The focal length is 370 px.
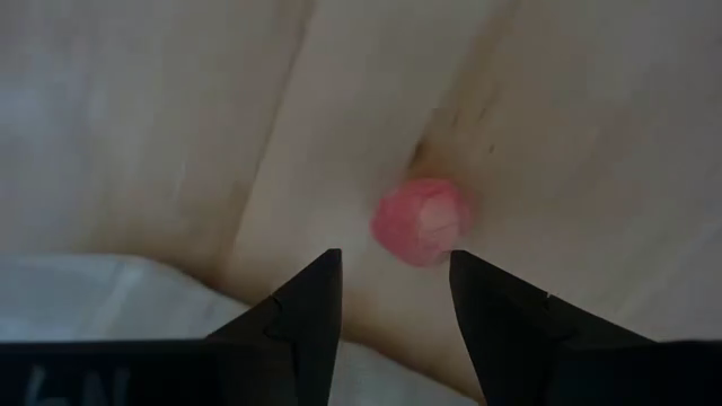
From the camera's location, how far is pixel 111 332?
0.464ft

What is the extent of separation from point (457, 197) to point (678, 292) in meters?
0.088

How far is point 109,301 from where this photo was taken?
14.2 centimetres

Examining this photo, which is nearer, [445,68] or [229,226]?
[445,68]

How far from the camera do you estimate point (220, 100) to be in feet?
0.422

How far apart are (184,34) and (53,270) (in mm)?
109

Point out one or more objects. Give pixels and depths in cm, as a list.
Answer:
- table (148, 124): 13.7 cm

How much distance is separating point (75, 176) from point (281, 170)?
0.301 ft

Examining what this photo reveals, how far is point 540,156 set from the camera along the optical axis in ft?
0.389

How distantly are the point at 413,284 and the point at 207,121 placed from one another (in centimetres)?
10.0

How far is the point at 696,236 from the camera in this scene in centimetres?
12.1

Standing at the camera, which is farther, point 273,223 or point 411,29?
point 273,223

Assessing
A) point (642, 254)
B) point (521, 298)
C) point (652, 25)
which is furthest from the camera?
point (642, 254)

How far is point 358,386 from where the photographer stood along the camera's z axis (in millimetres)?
139

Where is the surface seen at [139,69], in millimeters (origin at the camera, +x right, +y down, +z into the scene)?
(-80, -49, 129)

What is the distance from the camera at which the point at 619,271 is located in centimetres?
13.0

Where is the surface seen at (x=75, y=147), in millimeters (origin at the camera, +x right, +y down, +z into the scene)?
(-116, -24, 146)

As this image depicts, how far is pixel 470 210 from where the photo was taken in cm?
12.9
